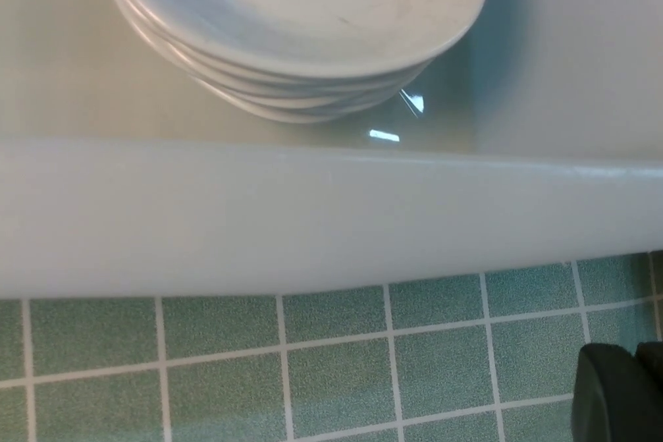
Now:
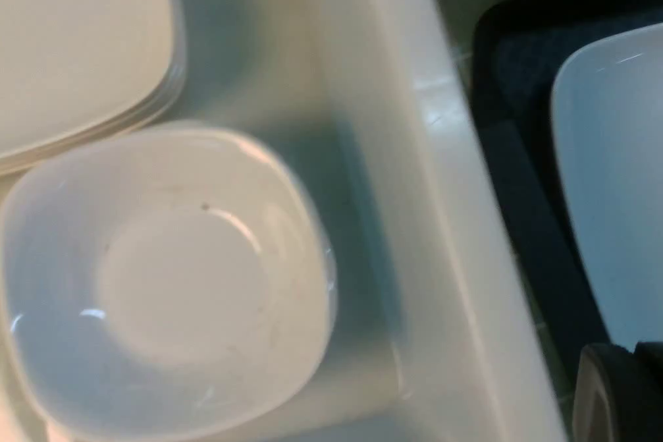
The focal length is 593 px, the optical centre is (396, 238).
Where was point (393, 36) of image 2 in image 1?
out of view
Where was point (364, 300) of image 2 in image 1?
[451, 68]
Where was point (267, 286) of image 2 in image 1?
out of view
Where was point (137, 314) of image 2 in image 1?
out of view
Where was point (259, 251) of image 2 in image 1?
out of view
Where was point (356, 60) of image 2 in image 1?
out of view
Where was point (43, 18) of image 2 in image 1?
out of view
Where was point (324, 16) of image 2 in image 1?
out of view
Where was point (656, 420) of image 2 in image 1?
on the gripper
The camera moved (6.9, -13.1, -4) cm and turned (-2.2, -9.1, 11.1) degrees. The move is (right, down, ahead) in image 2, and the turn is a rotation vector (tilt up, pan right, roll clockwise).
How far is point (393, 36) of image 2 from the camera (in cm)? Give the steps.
Same point in image 1: out of view, so can't triangulate
Depth by eye ≈ 18.8 cm
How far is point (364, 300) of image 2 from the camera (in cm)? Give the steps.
Same point in image 1: (451, 68)
Lens distortion: small
With the camera's turn undone = (451, 68) rotated by (2.2, 9.1, -11.1) degrees = (511, 22)
Shift in y = 22 − 300 = -278 px
Pixels from centre = 22 − 238 = -216 px
Depth = (focal length × move down − pixels from centre × move ahead) ÷ shift = (593 × (-13.1) − (-216) × (-4)) ÷ (-278) = (-7768.3 − 864) ÷ (-278) = -8632.3 ÷ (-278) = 31.1 cm
